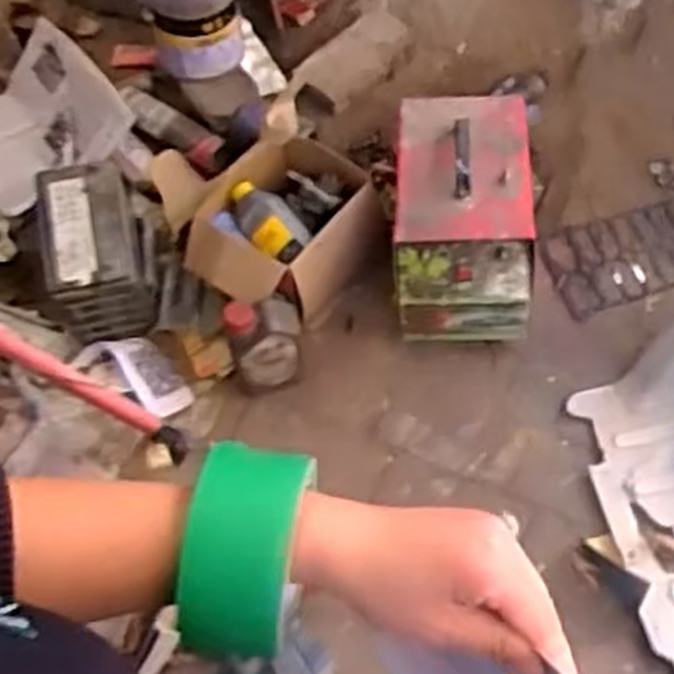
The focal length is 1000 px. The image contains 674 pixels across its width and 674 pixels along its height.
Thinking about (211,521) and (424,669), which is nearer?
(211,521)

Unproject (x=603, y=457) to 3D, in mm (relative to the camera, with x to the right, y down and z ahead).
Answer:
(427, 193, 1566)

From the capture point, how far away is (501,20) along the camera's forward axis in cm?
196.2

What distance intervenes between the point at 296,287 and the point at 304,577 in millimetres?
1105

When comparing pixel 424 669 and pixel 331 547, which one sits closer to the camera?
pixel 331 547

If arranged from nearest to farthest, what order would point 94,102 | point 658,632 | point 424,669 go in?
point 424,669 → point 658,632 → point 94,102

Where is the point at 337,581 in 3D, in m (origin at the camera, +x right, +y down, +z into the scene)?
(0.001, 0.117, 0.489)

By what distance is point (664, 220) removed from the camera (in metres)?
1.768

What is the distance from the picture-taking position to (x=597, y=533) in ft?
4.951

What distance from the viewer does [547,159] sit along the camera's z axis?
1.845 meters

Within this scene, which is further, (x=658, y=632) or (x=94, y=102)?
(x=94, y=102)

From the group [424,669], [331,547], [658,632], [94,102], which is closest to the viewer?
[331,547]

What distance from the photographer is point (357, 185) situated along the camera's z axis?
1674 millimetres

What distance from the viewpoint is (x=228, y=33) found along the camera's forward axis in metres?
1.758

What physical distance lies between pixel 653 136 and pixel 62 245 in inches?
43.00

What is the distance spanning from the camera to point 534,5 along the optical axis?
2.014 meters

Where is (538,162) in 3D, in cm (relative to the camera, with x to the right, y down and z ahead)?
(37.9, -32.7, 183.0)

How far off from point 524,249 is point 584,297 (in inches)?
10.93

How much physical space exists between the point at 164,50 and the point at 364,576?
1478 mm

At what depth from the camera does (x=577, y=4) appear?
79.68 inches

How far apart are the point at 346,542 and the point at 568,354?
1228mm

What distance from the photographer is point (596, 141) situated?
6.149 feet

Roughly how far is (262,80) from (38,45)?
1.338 feet
